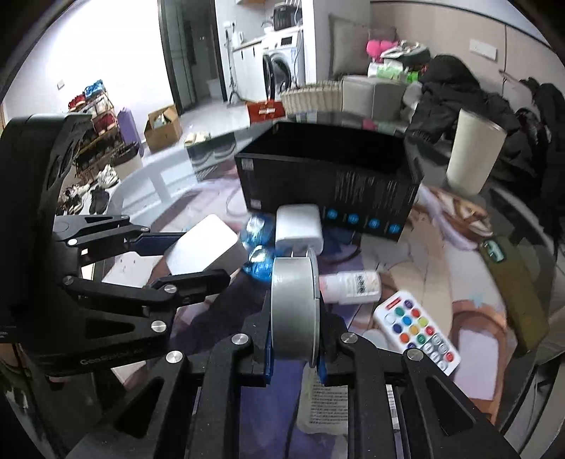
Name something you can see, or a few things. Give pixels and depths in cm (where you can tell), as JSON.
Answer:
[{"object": "cream cup", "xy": [473, 157]}, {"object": "white remote", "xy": [418, 330], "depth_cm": 14.2}, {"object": "paper packet", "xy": [327, 399], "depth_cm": 11.0}, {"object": "dark phone", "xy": [514, 282]}]

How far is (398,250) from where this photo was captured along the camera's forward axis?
20.5cm

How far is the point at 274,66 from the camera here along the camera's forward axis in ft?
4.11

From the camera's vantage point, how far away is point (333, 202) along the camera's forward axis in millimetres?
204

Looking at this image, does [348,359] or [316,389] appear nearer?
[348,359]

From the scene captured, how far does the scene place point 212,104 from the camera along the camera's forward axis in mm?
2671

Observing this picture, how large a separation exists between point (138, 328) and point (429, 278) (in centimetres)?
22.9

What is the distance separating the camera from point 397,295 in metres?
0.17

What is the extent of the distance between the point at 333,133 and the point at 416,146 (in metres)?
0.28

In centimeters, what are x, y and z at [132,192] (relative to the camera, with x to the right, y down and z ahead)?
(-35.5, -11.7, 37.6)

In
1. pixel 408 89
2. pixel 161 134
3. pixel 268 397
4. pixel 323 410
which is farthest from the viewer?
pixel 161 134

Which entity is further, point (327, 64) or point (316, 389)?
point (327, 64)

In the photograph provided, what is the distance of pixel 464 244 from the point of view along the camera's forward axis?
203 millimetres

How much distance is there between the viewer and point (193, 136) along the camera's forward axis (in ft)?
5.37

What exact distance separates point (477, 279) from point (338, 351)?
208mm

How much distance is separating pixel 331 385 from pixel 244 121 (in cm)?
230.0

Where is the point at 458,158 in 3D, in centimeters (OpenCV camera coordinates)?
(26.5, -13.7, 24.9)

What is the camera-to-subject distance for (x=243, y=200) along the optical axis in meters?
0.27
